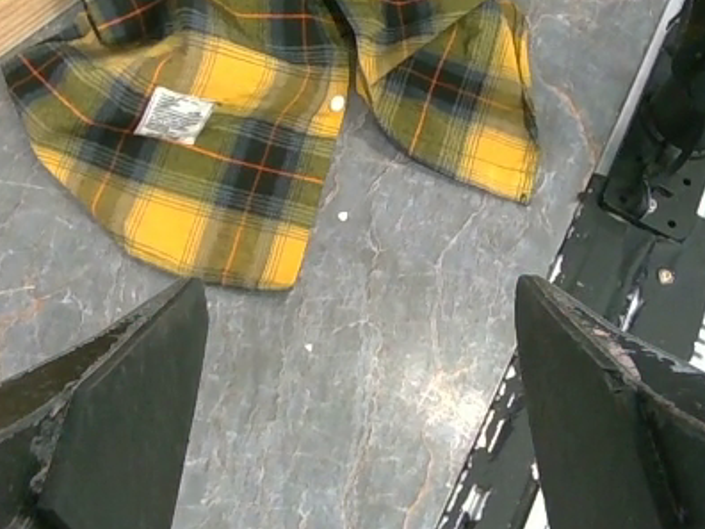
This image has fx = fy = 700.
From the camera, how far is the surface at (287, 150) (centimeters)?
50.3

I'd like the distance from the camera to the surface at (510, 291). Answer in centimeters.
49.5

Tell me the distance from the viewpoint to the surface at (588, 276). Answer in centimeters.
50.1

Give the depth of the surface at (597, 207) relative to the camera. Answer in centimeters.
51.9

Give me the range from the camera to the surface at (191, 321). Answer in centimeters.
13.7

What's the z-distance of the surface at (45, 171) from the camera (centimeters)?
49.8

